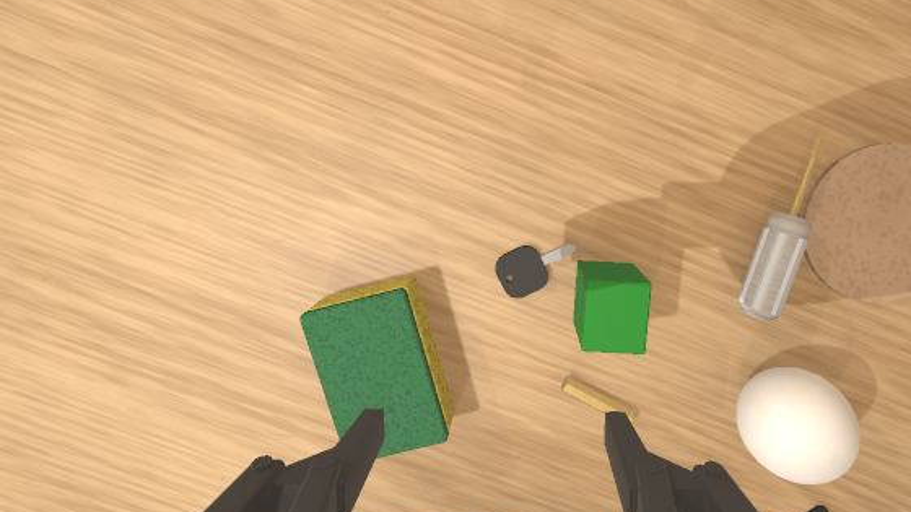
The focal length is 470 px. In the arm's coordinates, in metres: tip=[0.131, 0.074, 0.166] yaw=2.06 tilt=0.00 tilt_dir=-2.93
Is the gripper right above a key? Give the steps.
Key: at (527, 269)
Going straight down, the gripper lands at: (506, 295)
Gap right in the picture ≈ 0.012 m
Gap up in the picture ≈ 0.016 m
Picture right, in the arm's axes = (cos(yaw), sin(yaw)) = (cos(2.06), sin(2.06)) = (-0.470, 0.883)
Picture up, in the arm's axes = (-sin(yaw), cos(yaw)) = (-0.883, -0.470)
Move = gap right × picture right + gap up × picture up = 0.012 × (-0.470, 0.883) + 0.016 × (-0.883, -0.470) = (-0.020, 0.003) m
Goal = tip + move = (0.131, 0.074) + (-0.020, 0.003) = (0.111, 0.077) m
Length of the move = √((-0.020)² + 0.003²) = 0.02022 m
Lined up (within 0.02 m)? 0.02022 ≥ 0.02, so no
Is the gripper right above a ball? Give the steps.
Ball: at (797, 425)
Going straight down, the gripper lands at: (506, 295)
Gap right in the picture ≈ 0.143 m
Gap up in the picture ≈ -0.046 m
Picture right, in the arm's axes = (cos(yaw), sin(yaw)) = (cos(2.06), sin(2.06)) = (-0.470, 0.883)
Picture up, in the arm's axes = (-sin(yaw), cos(yaw)) = (-0.883, -0.470)
Move = gap right × picture right + gap up × picture up = 0.143 × (-0.470, 0.883) + (-0.046) × (-0.883, -0.470) = (-0.027, 0.148) m
Goal = tip + move = (0.131, 0.074) + (-0.027, 0.148) = (0.104, 0.222) m
Length of the move = √((-0.027)² + 0.148²) = 0.150 m
Lined up (within 0.02 m)? 0.150 ≥ 0.02, so no
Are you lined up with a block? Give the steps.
Block: at (610, 308)
Going straight down, the gripper lands at: (506, 295)
Gap right in the picture ≈ 0.052 m
Gap up in the picture ≈ 0.009 m (measured parallel to the ground, though from here the point appears below the landing spot)
Picture right, in the arm's axes = (cos(yaw), sin(yaw)) = (cos(2.06), sin(2.06)) = (-0.470, 0.883)
Picture up, in the arm's axes = (-sin(yaw), cos(yaw)) = (-0.883, -0.470)
Move = gap right × picture right + gap up × picture up = 0.052 × (-0.470, 0.883) + 0.009 × (-0.883, -0.470) = (-0.032, 0.042) m
Goal = tip + move = (0.131, 0.074) + (-0.032, 0.042) = (0.099, 0.116) m
Length of the move = √((-0.032)² + 0.042²) = 0.053 m
Lined up (within 0.02 m)? 0.053 ≥ 0.02, so no
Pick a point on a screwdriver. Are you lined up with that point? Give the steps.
Screwdriver: at (778, 254)
Going straight down, the gripper lands at: (506, 295)
Gap right in the picture ≈ 0.143 m
Gap up in the picture ≈ 0.032 m
Picture right, in the arm's axes = (cos(yaw), sin(yaw)) = (cos(2.06), sin(2.06)) = (-0.470, 0.883)
Picture up, in the arm's axes = (-sin(yaw), cos(yaw)) = (-0.883, -0.470)
Move = gap right × picture right + gap up × picture up = 0.143 × (-0.470, 0.883) + 0.032 × (-0.883, -0.470) = (-0.095, 0.111) m
Goal = tip + move = (0.131, 0.074) + (-0.095, 0.111) = (0.036, 0.185) m
Length of the move = √((-0.095)² + 0.111²) = 0.146 m
Lined up (within 0.02 m)? 0.146 ≥ 0.02, so no
